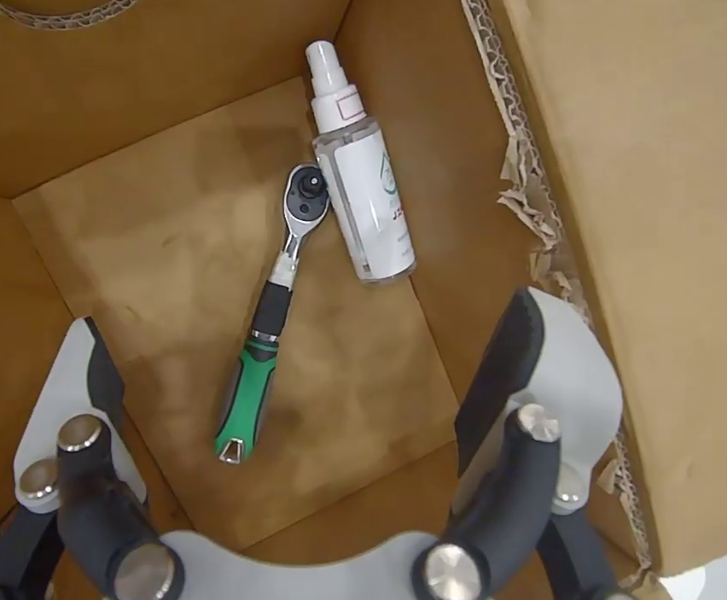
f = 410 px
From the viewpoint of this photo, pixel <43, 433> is 0.083 metres away.
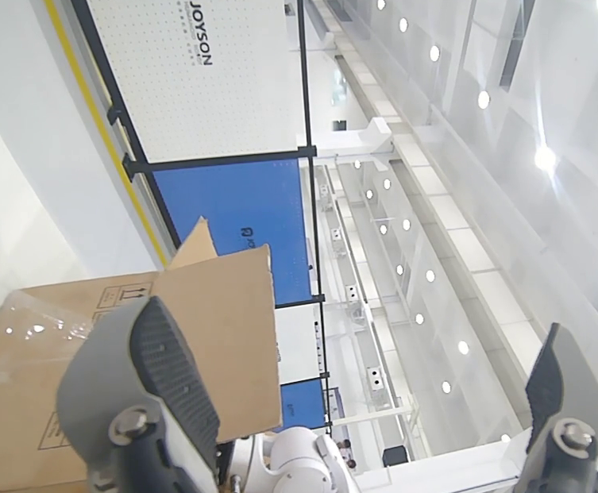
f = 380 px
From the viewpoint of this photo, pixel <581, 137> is 3.426 metres away.
